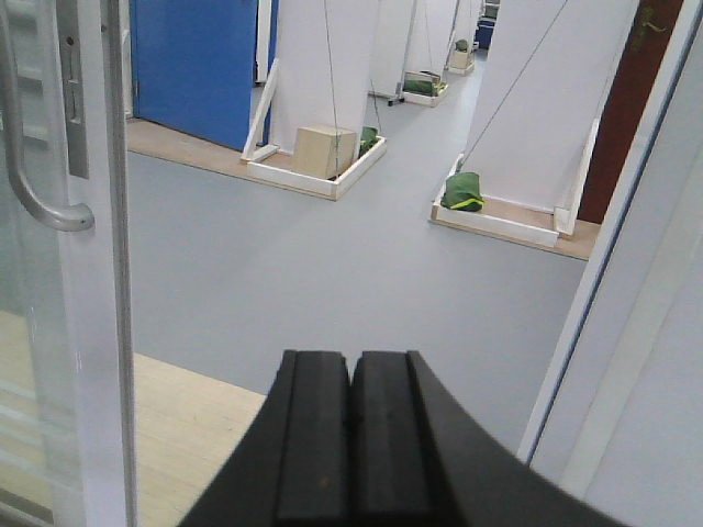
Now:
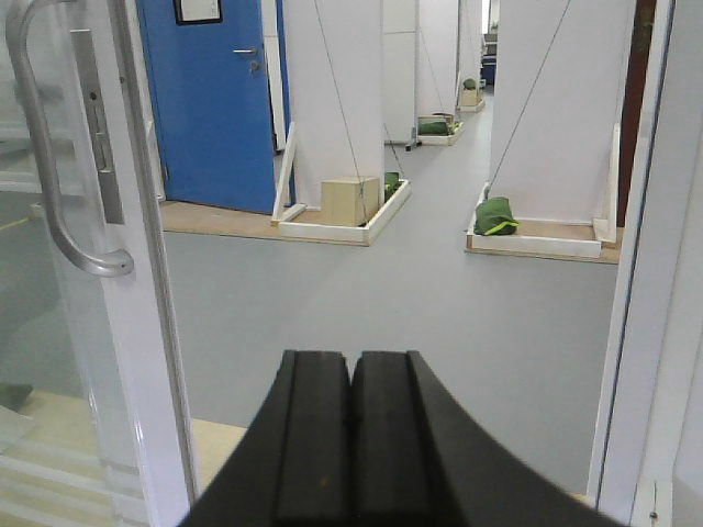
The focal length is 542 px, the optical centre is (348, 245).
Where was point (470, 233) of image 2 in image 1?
[437, 204]
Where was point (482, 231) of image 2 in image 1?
[449, 204]
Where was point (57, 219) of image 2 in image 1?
[18, 166]
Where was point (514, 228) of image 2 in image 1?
[479, 207]
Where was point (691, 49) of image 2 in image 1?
[686, 124]
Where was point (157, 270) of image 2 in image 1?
[118, 230]
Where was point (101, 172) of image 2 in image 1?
[70, 122]
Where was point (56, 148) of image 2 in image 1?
[23, 85]
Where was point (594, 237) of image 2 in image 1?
[553, 227]
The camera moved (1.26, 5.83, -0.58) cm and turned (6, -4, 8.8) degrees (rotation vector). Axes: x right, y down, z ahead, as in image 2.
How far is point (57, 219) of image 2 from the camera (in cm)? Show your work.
Same point in image 1: (18, 166)
Lens distortion: small
Without the rotation = (18, 166) rotated by (-6, 4, -8.8) degrees = (66, 271)
Disparity in y = 271 - 219 = 52 px
Pixels from centre = 271 - 245 = 26 px
Depth = (focal length * move down - pixels from centre * move ahead) / disparity = (542 * 5.83 - 26 * (-0.58)) / 52 = (3159.86 - (-15.08)) / 52 = 3174.94 / 52 = 61.1 cm
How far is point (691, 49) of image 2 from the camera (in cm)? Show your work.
Same point in image 1: (686, 124)
Lens distortion: small
Without the rotation = (686, 124) rotated by (-6, 4, -8.8) degrees = (713, 124)
Disparity in y = 124 - 49 = 75 px
Pixels from centre = 124 - 245 = -121 px
Depth = (focal length * move down - pixels from centre * move ahead) / disparity = (542 * 5.83 - (-121) * (-0.58)) / 75 = (3159.86 - 70.18) / 75 = 3089.68 / 75 = 41.2 cm
